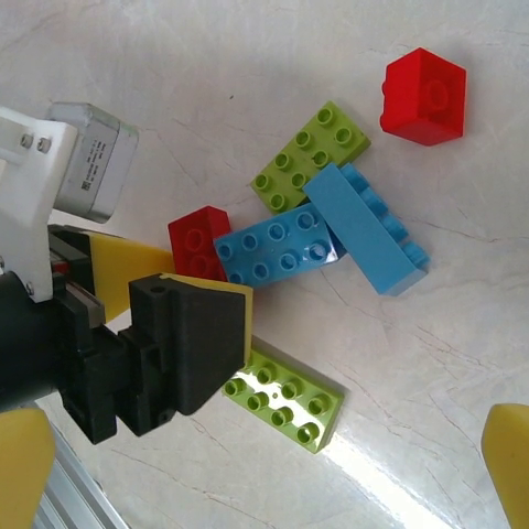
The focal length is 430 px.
Tearing strips off a print of this image starting at its top, which of the green lego at pixel [328, 138] or the small light blue lego at pixel [392, 261] is torn away first?
The green lego.
On a mirror-reversed display of this view, which side of the green lego at pixel [328, 138] would the small red lego at pixel [424, 85] show up on, left or right?
Left.
Once the picture is rotated 180 degrees, which would have the larger top-origin y pixel value, the green lego at pixel [328, 138] or the small light blue lego at pixel [392, 261]?
The green lego.
Between the green lego at pixel [328, 138] and the small red lego at pixel [424, 85], which has the smaller pixel column number, counting from the image's left edge: the green lego at pixel [328, 138] or the small red lego at pixel [424, 85]?
The green lego.
Which side of centre, right or left, is the only one the small light blue lego at pixel [392, 261] is absent from?
Left.
